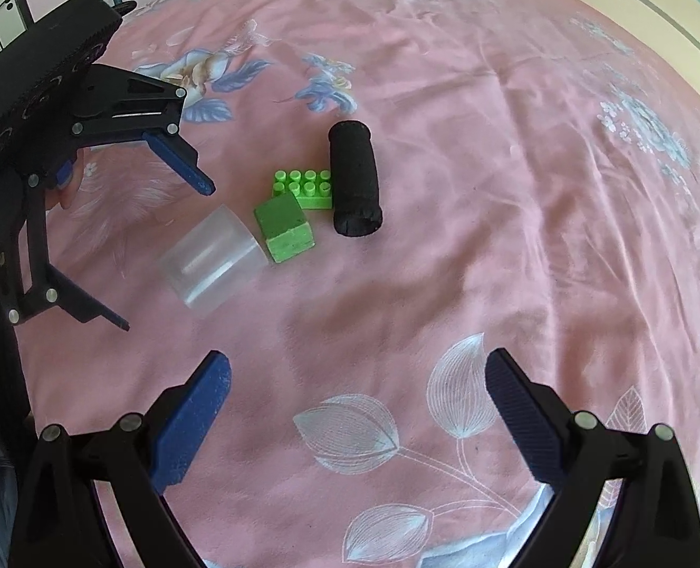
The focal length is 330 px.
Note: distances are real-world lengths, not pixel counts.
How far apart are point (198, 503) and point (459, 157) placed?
32.1 centimetres

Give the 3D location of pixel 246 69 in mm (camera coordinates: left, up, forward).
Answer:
(119, 241, 294)

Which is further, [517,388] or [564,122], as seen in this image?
[564,122]

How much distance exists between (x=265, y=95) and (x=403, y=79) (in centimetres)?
14.9

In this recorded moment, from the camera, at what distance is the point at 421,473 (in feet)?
0.507

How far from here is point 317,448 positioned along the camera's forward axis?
0.528 feet

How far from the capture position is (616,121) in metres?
0.320

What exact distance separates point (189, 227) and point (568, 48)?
0.794 meters

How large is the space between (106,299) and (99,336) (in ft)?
0.095

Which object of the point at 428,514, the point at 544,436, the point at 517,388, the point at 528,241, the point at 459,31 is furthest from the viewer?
the point at 459,31

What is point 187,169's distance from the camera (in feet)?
0.566

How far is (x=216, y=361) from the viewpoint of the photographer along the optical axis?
10.4cm

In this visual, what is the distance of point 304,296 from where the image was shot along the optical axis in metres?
0.204

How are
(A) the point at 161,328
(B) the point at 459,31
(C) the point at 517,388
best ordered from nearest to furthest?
(C) the point at 517,388, (A) the point at 161,328, (B) the point at 459,31

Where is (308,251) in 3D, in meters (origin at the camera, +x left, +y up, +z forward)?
(0.028, 0.022, 0.217)

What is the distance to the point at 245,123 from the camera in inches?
10.42

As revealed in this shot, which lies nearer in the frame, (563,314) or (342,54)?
(563,314)

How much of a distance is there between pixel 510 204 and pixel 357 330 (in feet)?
0.532

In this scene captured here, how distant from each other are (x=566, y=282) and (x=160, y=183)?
34.3cm

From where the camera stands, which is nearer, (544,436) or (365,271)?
(544,436)

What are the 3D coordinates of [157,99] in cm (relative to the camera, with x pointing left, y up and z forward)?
(12.1, 11.3, 15.2)

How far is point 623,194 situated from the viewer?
249 millimetres

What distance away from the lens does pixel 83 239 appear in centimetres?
20.6
